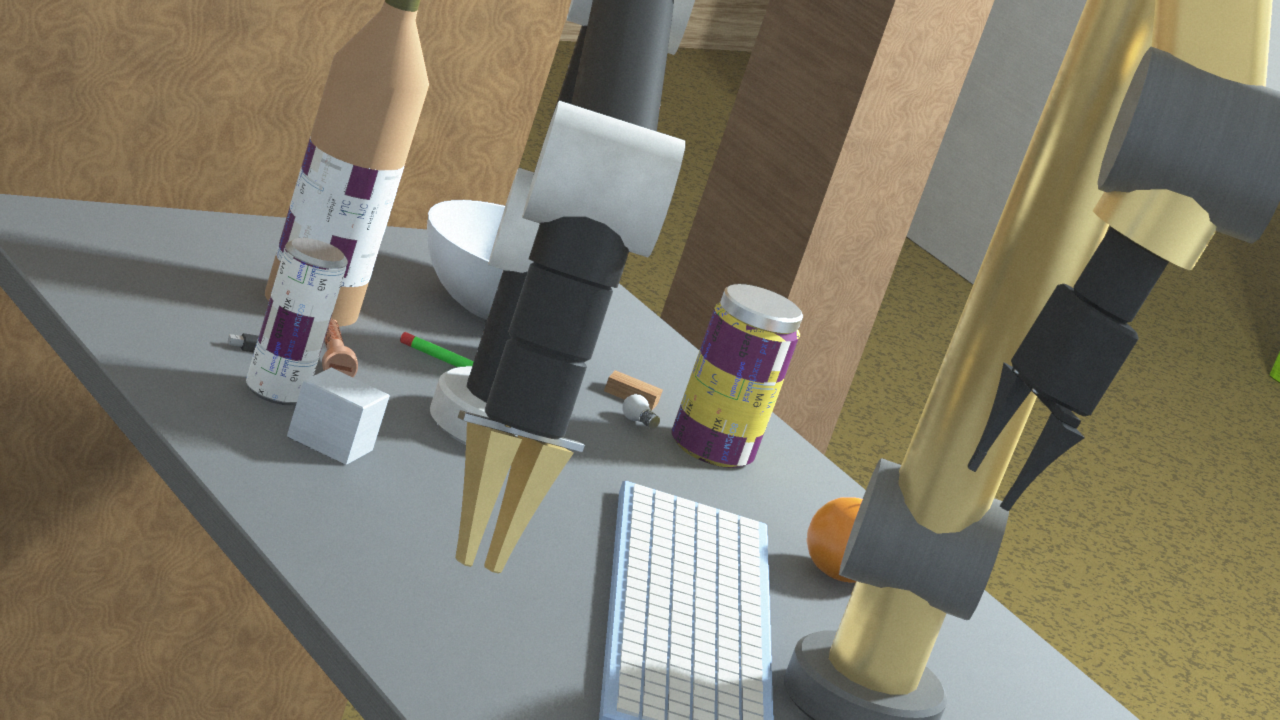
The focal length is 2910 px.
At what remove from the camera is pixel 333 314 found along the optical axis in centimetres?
262.8

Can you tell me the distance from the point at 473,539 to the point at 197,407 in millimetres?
413

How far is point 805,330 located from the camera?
13.321ft

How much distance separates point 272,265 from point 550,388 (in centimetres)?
68.1

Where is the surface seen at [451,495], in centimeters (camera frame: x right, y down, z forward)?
(-15.4, 11.1, 237.5)

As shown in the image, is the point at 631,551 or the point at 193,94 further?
the point at 193,94

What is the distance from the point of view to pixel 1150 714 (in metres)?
4.18

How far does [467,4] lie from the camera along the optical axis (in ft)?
9.95

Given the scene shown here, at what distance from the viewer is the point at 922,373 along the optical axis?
5254 mm

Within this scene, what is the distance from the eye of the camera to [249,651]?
3.28 m

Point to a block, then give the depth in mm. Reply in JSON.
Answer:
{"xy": [337, 416], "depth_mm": 2355}

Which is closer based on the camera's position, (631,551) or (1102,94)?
(1102,94)

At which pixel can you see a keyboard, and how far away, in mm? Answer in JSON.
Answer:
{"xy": [686, 613], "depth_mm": 2269}

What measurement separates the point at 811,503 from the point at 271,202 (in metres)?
0.73

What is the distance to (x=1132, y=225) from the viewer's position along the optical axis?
1805 mm

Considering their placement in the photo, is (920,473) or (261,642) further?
(261,642)

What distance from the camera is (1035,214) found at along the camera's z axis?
2031 mm

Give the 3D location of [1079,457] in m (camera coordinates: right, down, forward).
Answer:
(0.772, 0.171, 5.105)

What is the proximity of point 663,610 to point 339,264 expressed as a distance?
0.41 m
